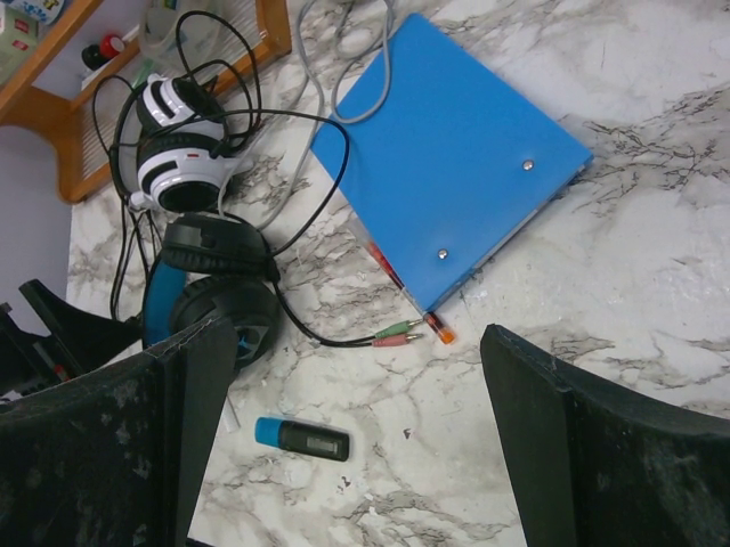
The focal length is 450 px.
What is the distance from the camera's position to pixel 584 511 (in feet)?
0.259

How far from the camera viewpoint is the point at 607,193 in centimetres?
30.2

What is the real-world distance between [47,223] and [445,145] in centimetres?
76.3

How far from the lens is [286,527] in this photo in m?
0.428

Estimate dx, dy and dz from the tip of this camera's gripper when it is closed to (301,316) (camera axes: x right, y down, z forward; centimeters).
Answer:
(-6.1, 2.0, 29.7)

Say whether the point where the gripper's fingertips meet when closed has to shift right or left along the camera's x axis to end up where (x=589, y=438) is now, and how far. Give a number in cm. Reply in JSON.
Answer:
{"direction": "right", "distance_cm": 4.4}

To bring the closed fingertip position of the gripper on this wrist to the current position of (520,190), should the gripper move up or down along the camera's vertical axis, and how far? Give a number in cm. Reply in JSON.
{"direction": "up", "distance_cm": 8.0}

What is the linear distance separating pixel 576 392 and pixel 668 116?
283mm

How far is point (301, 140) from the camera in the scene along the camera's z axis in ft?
1.550

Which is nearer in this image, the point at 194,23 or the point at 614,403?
the point at 614,403

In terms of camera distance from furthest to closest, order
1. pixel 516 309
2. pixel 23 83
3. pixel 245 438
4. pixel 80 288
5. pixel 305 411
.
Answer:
pixel 80 288, pixel 23 83, pixel 245 438, pixel 305 411, pixel 516 309

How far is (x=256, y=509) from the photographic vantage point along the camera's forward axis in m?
0.453

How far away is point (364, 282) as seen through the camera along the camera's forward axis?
407mm

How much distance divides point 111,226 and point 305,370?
1.485 ft

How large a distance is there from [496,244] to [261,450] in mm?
316

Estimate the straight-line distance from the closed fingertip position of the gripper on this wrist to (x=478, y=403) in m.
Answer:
0.221

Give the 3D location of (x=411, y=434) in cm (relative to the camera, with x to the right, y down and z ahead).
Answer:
(3.5, 12.9, 36.5)

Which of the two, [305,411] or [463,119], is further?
[305,411]

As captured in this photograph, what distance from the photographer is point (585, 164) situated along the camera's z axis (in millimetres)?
294

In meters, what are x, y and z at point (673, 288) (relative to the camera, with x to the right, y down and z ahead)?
(0.190, 0.008, 0.275)

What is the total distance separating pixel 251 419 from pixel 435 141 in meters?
0.334

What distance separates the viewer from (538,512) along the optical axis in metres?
0.100

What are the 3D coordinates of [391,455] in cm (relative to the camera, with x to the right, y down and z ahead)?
(1.9, 14.9, 37.3)

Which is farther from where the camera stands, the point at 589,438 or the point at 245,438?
the point at 245,438

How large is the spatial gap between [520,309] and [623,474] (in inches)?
10.61

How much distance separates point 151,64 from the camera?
0.622 m

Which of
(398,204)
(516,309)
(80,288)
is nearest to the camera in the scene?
(516,309)
